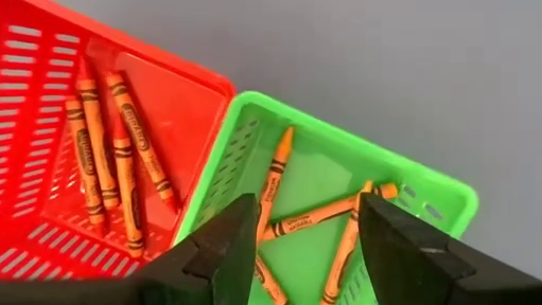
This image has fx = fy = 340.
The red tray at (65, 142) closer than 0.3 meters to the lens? Yep
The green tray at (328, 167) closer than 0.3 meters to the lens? Yep
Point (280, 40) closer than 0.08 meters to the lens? Nope
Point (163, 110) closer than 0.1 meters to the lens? Nope
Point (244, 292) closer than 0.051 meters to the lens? Nope
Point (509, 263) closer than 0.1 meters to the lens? Nope
